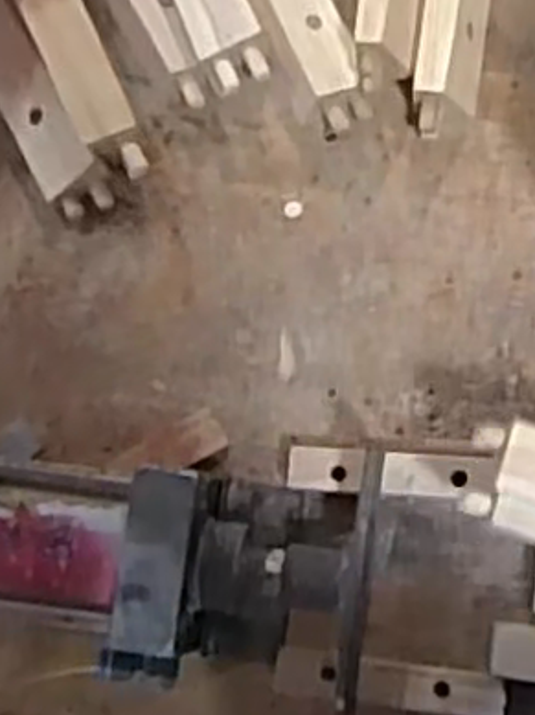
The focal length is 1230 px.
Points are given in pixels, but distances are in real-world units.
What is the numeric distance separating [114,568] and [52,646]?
0.132m

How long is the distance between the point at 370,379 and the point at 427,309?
0.172 ft

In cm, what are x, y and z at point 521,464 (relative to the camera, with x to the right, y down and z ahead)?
(11.7, 4.9, 55.5)

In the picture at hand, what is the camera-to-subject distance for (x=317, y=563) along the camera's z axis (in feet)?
2.305

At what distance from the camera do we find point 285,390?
0.717 meters

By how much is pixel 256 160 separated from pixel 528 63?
0.170m

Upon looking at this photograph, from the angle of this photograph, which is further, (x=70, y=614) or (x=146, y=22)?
(x=146, y=22)

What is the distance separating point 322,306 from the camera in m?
0.721

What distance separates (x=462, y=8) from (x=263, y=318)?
0.688 feet

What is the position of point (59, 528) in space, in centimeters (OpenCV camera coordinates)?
(-10.5, 8.7, 63.0)

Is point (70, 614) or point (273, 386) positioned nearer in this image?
point (70, 614)

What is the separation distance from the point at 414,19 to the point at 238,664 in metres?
0.383

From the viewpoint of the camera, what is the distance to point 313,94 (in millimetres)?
716

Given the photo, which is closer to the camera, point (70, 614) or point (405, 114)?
point (70, 614)

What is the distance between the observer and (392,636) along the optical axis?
27.01 inches

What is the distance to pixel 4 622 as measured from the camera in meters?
0.724

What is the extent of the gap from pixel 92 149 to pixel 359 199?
0.155m

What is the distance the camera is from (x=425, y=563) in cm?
68.9

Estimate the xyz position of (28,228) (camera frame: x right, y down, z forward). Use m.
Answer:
(-0.143, -0.077, 0.762)

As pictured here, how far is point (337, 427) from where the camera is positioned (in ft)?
2.324

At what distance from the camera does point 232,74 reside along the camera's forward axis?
718 millimetres
